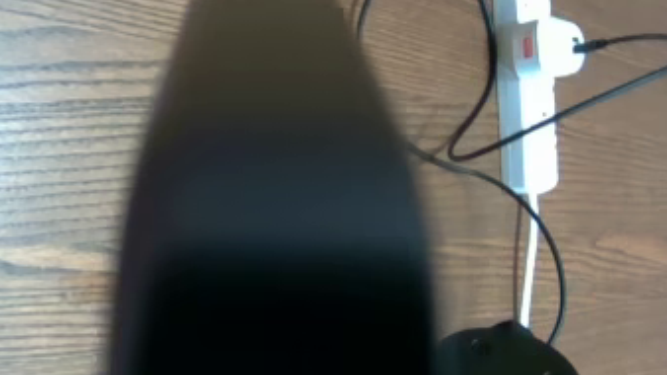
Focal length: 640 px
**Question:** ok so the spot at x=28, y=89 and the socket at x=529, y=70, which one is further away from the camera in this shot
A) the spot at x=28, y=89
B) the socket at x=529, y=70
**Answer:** B

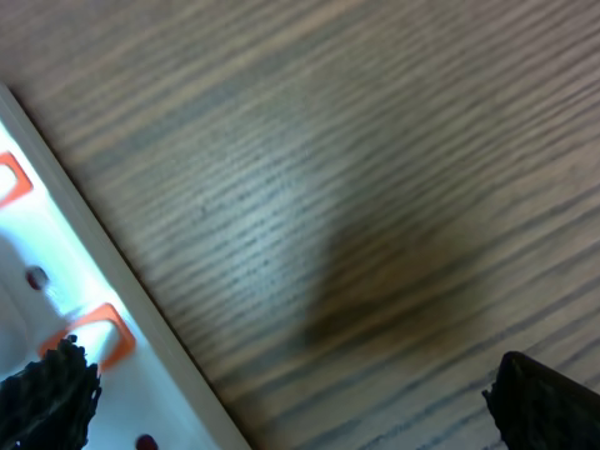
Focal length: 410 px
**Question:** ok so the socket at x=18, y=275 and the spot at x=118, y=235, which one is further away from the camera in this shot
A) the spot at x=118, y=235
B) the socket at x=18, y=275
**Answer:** A

